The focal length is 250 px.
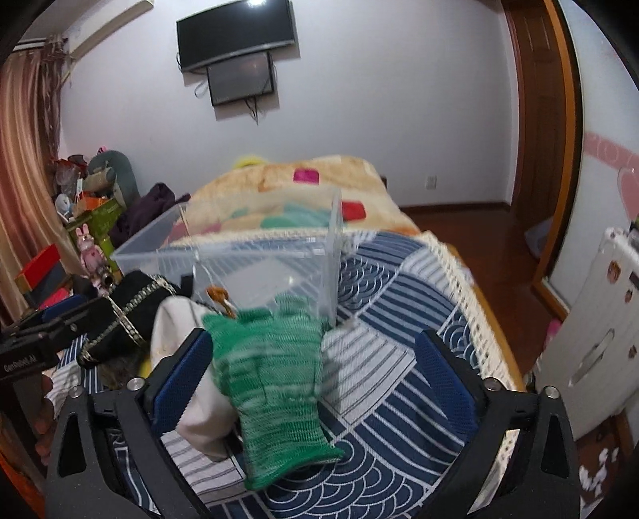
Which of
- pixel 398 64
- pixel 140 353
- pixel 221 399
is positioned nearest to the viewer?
pixel 221 399

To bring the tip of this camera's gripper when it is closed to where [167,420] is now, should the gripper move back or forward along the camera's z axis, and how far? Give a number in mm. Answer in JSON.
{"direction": "back", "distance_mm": 69}

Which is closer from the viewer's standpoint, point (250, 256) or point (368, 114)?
point (250, 256)

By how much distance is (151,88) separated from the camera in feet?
3.546

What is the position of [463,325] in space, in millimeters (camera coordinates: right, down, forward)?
(131, 52, 182)

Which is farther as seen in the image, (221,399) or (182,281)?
(182,281)

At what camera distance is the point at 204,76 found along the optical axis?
1112 millimetres

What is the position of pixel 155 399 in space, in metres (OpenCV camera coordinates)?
(-0.051, 0.043, 0.060)

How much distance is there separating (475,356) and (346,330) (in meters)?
0.115

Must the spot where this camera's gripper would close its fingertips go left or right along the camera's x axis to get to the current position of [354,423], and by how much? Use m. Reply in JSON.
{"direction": "right", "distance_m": 0.026}

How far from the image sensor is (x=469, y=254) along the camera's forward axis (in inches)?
50.70

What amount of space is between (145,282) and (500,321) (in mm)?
1245

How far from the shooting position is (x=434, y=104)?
1.284 meters

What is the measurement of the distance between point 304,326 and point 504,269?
150.7cm

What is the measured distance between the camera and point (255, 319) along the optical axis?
0.463 ft

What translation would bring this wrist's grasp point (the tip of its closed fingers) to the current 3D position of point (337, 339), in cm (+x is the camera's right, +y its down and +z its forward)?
(2.0, 2.5, 6.9)

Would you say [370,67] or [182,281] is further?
[370,67]

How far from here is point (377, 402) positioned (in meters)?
0.146

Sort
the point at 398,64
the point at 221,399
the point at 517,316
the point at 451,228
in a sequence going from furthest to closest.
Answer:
the point at 451,228, the point at 398,64, the point at 517,316, the point at 221,399

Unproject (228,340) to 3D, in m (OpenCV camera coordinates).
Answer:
(-0.046, 0.042, 0.127)

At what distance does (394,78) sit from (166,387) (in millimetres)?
1778

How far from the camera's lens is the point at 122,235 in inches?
30.48

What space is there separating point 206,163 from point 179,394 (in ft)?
5.598

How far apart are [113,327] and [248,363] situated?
0.128 meters

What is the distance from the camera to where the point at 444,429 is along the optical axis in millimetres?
117

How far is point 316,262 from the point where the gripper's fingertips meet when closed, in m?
0.063

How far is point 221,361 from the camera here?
4.77 inches
